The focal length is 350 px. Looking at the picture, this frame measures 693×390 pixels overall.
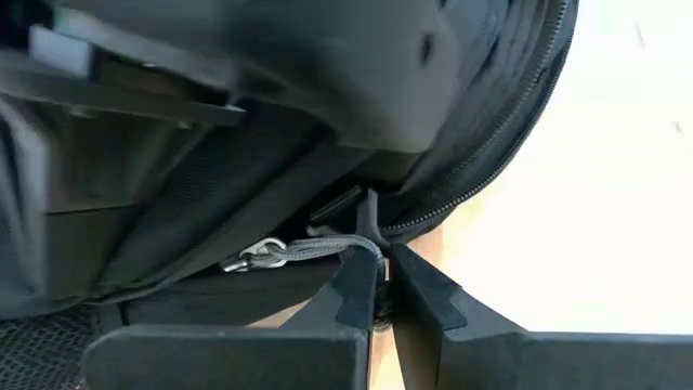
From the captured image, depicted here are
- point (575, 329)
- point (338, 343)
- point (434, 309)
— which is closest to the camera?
point (338, 343)

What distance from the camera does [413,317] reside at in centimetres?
7.3

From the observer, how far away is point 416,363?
0.235 ft

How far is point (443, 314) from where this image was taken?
0.203 ft

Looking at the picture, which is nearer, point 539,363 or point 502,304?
point 539,363

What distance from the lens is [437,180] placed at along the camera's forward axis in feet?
0.432

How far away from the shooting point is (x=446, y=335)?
2.19 inches

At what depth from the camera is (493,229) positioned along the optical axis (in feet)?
0.633

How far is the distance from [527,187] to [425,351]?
0.555 feet

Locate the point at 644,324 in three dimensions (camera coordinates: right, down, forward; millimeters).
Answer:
(134, 57, 157)

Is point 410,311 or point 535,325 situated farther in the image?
point 535,325

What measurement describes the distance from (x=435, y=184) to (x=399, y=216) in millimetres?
19

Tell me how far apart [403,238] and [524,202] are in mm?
103

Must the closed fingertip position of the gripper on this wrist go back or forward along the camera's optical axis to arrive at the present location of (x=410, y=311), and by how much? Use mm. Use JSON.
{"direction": "back", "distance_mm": 35}

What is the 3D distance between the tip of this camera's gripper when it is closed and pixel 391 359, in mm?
87

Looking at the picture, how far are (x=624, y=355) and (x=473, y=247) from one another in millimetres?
158

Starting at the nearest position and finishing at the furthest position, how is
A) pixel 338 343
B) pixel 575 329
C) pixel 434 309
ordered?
pixel 338 343
pixel 434 309
pixel 575 329

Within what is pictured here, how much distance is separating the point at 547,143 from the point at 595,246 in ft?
0.234

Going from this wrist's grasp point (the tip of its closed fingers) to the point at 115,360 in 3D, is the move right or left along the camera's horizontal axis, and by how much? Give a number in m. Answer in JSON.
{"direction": "left", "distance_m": 0.034}

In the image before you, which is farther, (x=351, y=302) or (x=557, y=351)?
(x=351, y=302)

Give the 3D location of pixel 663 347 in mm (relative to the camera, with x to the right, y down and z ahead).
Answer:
(32, 15, 35)

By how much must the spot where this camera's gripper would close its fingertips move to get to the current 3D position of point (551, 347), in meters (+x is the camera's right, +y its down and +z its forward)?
(0.010, -0.004, -0.075)

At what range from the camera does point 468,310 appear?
0.207 feet

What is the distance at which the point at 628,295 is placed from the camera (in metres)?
0.166

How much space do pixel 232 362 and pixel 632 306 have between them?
197 millimetres

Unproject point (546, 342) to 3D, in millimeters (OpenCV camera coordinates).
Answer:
(20, 14, 35)

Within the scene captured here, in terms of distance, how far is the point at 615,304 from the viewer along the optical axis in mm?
165
